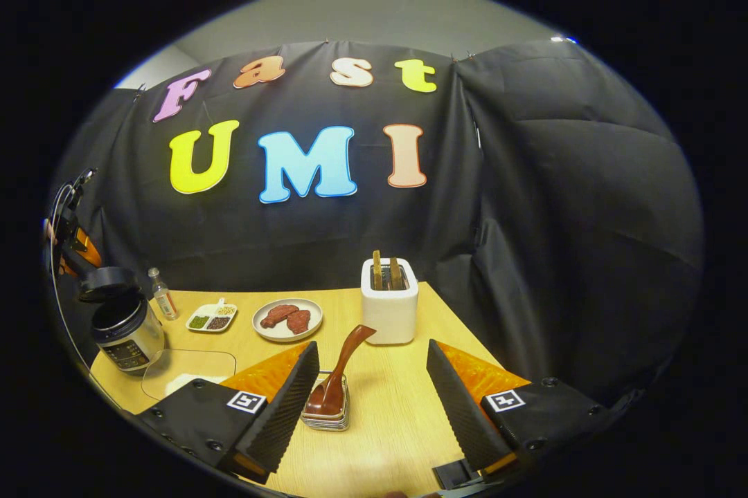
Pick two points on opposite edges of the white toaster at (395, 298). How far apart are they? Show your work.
Physical span: about 11.0 cm
Endpoints: (361, 298), (417, 298)
Span in pixels = 417 - 361 = 56 px
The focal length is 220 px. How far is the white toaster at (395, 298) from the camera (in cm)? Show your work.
Distance from the camera = focal length * physical span / span in pixels = 220 * 11.0 / 56 = 43.2 cm
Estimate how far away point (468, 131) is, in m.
0.815
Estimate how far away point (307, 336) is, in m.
0.487
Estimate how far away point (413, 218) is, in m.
0.856
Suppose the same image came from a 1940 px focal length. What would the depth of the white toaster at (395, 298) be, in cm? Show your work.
Distance from the camera = focal length * physical span / span in pixels = 1940 * 11.0 / 56 = 381.1 cm
